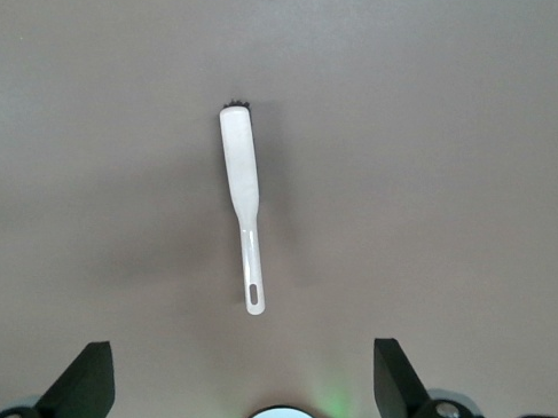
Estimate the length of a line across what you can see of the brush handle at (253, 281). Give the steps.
Physical span ≈ 12.2 cm
Edge pixels: (248, 225), (256, 314)
Span in the image = √((256 − 248)² + (314 − 225)²) = 89 px
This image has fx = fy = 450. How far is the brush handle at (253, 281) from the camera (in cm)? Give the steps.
Depth = focal length × physical span / span in the image = 450 × 12.2 / 89 = 61.7 cm
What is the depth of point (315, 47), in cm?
58.8
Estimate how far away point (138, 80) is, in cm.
60.0
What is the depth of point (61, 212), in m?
0.649
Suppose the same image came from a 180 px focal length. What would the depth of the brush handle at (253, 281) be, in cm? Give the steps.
Depth = focal length × physical span / span in the image = 180 × 12.2 / 89 = 24.7 cm
